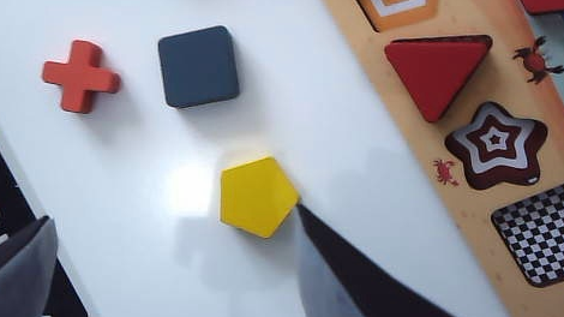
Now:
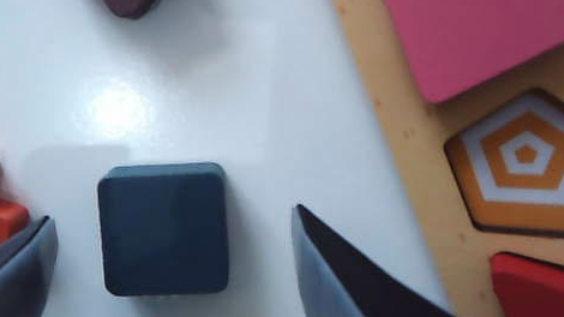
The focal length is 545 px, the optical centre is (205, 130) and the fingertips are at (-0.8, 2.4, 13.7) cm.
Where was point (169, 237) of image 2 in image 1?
[201, 66]
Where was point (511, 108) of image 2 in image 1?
out of view
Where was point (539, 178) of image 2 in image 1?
out of view
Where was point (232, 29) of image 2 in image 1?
out of view
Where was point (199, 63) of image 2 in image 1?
out of view
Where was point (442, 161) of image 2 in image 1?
out of view
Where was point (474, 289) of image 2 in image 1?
[383, 71]
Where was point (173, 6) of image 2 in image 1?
out of view
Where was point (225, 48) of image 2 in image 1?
out of view
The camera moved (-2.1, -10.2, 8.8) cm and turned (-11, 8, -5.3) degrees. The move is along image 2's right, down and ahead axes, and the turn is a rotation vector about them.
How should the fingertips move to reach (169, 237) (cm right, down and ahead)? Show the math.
Same point in image 1: (201, 66)
Lens distortion: small
Without the rotation = (201, 66) rotated by (11, -8, 5.3) degrees = (134, -49)
Shift in y = -49 - 237 = -286 px
Pixels from centre = -49 - 130 = -179 px
Depth = (focal length · move down - pixels from centre · move ahead) / shift = (545 · (-10.2) - (-179) · 8.8) / (-286) = (-5559 - (-1575.2)) / (-286) = -3983.8 / (-286) = 13.9 cm
Right of the camera = (x - centre x) · depth / focal length = (169 - 205) · 13.9 / 545 = -0.9 cm
Down from the camera = (y - centre y) · depth / focal length = (237 - 130) · 13.9 / 545 = 2.7 cm
Offset = (right, down, depth) - fingertips = (-0.9, 2.7, 13.9) - (-0.8, 2.4, 13.7) = (-0.1, 0.3, 0.2) cm
If I closed now, would that point be between the fingertips? yes
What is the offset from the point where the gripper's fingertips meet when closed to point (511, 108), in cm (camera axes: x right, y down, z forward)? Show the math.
Same point in image 1: out of view, so can't triangulate
Depth ≈ 12.7 cm
Right of the camera = (x - centre x) · depth / focal length = (511 - 205) · 12.7 / 545 = 7.1 cm
Down from the camera = (y - centre y) · depth / focal length = (108 - 130) · 12.7 / 545 = -0.5 cm
Offset = (right, down, depth) - fingertips = (7.1, -0.5, 12.7) - (-0.8, 2.4, 13.7) = (7.9, -2.9, -1.0) cm
If I closed now, would that point be between the fingertips? no
